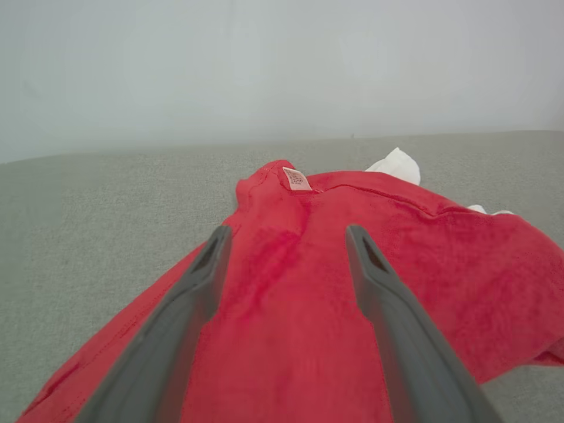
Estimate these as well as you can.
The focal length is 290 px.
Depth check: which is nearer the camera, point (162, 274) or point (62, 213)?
Point (162, 274), I think.

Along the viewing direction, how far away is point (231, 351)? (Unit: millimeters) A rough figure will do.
Point (231, 351) sits about 208 mm away.

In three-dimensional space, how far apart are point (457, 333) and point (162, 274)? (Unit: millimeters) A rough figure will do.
~233 mm

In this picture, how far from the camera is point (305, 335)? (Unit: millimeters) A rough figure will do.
About 217 mm.

